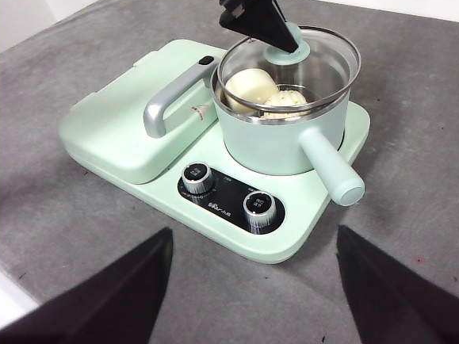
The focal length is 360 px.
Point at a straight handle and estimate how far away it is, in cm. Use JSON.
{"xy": [333, 166], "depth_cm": 32.5}
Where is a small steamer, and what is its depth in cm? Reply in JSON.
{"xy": [282, 142], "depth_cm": 36.8}
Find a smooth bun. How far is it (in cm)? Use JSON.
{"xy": [250, 87], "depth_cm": 41.5}
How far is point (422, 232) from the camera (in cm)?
40.2
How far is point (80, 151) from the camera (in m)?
0.449
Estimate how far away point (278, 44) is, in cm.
38.8
